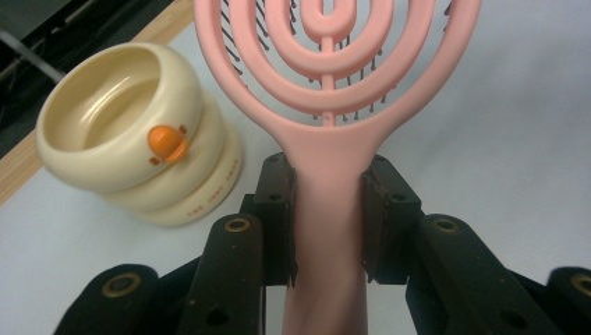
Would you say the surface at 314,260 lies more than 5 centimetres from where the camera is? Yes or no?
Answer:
Yes.
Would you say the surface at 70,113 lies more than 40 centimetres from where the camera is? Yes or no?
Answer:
No.
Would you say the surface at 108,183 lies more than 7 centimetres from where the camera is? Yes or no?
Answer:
Yes.
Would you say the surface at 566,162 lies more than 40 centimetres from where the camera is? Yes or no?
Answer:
No.
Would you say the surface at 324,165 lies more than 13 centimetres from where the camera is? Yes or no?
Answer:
No.
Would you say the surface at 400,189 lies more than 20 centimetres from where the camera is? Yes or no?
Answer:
No.
